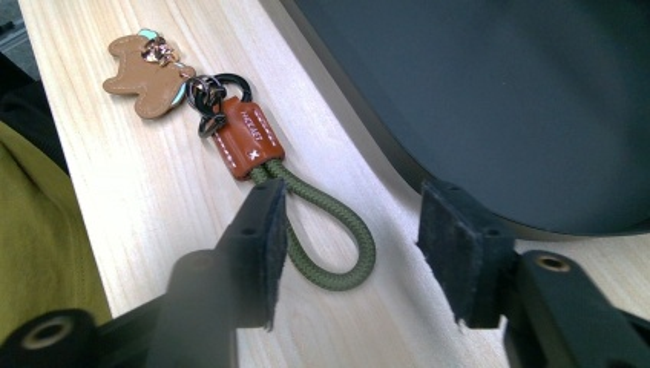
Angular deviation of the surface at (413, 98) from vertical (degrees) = 89
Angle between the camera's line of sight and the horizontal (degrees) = 75
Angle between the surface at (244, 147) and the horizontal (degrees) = 4
